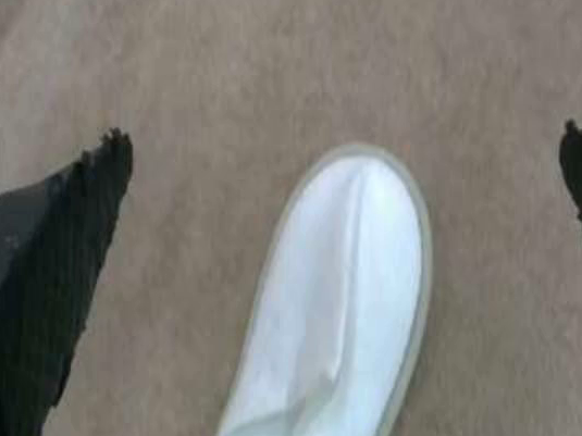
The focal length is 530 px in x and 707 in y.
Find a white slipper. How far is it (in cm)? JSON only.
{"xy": [336, 325], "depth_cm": 31.0}
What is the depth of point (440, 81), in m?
0.391
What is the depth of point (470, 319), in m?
0.318
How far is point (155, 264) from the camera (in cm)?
40.5
